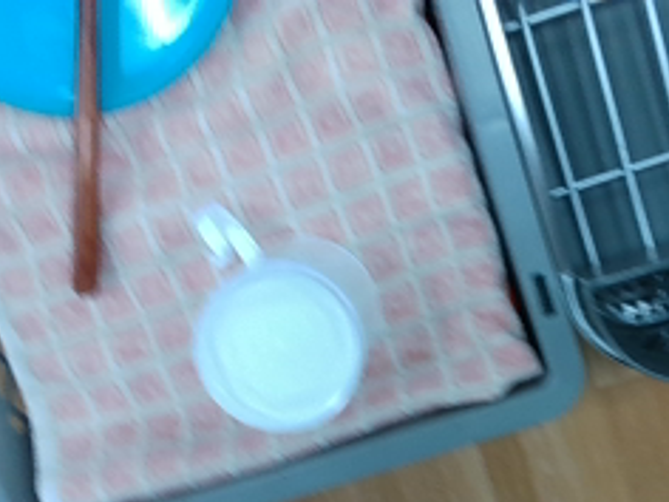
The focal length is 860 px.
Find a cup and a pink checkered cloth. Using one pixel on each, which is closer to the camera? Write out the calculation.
Cup: pixel (284, 333), depth ≈ 34.6 cm
Pink checkered cloth: pixel (316, 120), depth ≈ 40.6 cm
Comparison: 34.6 < 40.6
Closer: cup
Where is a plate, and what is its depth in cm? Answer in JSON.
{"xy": [24, 38], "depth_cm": 39.6}
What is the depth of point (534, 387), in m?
0.404
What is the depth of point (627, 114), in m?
0.457
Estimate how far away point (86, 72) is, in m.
0.386
